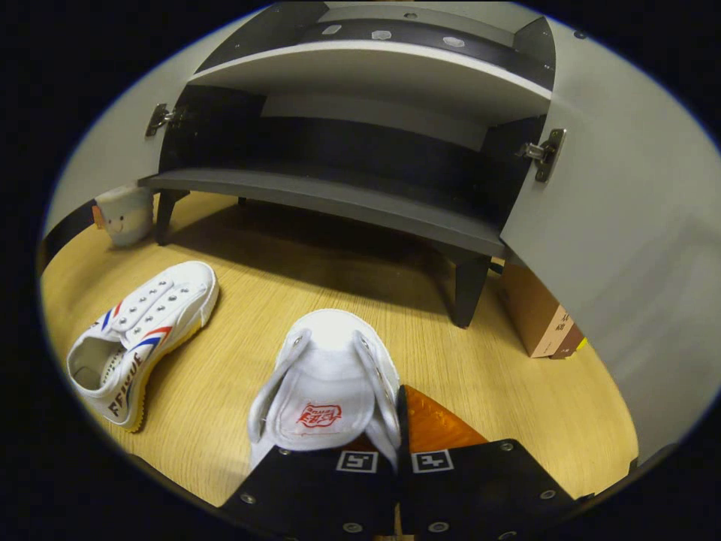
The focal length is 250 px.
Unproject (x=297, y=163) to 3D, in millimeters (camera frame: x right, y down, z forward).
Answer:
(-117, -211, 373)

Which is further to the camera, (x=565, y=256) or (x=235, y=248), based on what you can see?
(x=235, y=248)

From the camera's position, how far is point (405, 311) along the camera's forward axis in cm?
27.0

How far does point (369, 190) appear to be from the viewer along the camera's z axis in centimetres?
26.9

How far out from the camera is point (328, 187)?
0.245 m

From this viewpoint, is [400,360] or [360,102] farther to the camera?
[360,102]

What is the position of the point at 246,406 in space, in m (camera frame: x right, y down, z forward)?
(-0.086, 0.108, 0.131)

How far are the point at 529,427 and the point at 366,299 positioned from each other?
0.799 feet

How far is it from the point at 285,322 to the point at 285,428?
0.456 feet

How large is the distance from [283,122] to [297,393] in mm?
512

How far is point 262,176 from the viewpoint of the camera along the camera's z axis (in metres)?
0.246

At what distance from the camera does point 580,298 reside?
0.095 m

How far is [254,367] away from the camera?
164mm

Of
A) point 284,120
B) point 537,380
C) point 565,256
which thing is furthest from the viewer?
point 284,120

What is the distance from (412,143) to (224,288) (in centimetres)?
40.3

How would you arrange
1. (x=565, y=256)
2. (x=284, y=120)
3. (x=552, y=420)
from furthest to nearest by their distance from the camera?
(x=284, y=120) > (x=552, y=420) > (x=565, y=256)

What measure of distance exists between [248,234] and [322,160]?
0.711 feet

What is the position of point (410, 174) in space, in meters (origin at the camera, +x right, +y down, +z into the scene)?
(0.089, -0.206, 0.412)

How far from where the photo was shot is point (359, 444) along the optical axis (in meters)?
0.077

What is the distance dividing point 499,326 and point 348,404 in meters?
0.259

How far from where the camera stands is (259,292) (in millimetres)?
243

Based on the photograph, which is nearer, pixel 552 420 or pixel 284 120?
pixel 552 420

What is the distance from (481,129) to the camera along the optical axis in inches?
13.19
